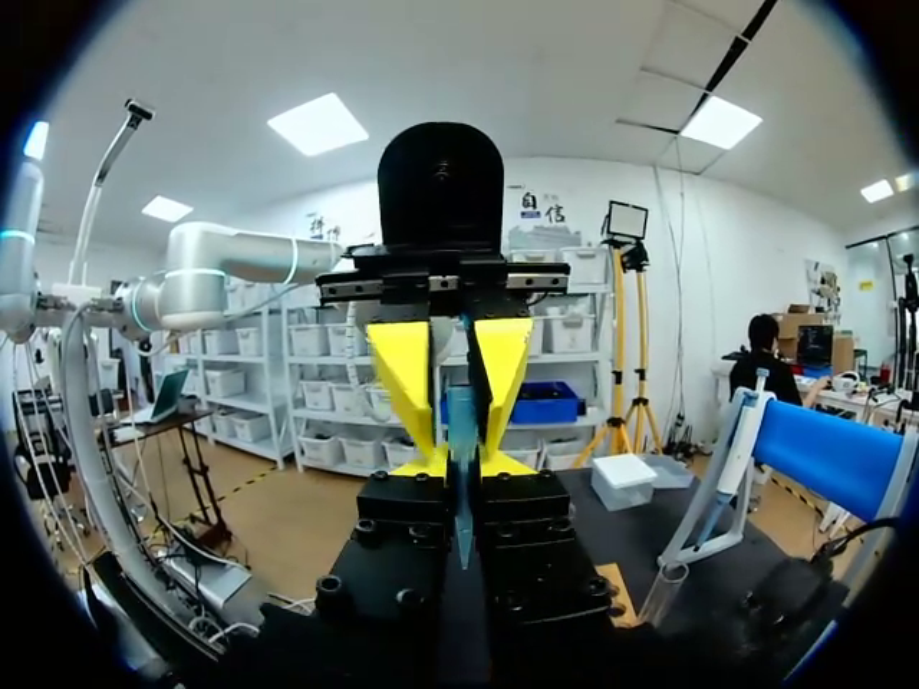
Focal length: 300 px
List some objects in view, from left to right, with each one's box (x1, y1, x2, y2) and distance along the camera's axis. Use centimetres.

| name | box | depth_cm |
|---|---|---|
| white storage bin | [204, 370, 246, 398] | 226.6 |
| white storage bin | [204, 330, 238, 355] | 215.1 |
| white storage bin | [213, 412, 235, 438] | 224.5 |
| white storage bin | [233, 413, 271, 442] | 221.6 |
| white storage bin | [235, 327, 263, 357] | 209.0 |
| white plastic box | [289, 324, 329, 356] | 203.8 |
| white storage bin | [299, 436, 343, 467] | 199.6 |
| white storage bin | [300, 380, 333, 411] | 208.7 |
| white storage bin | [327, 324, 368, 356] | 203.4 |
| white storage bin | [330, 383, 363, 416] | 198.4 |
| white storage bin | [340, 438, 383, 469] | 201.3 |
| white storage bin | [382, 439, 418, 469] | 195.7 |
| white storage bin | [511, 248, 557, 263] | 185.8 |
| white storage bin | [549, 313, 594, 353] | 175.8 |
| white storage bin | [560, 247, 607, 291] | 174.8 |
| white storage bin | [592, 454, 656, 511] | 47.0 |

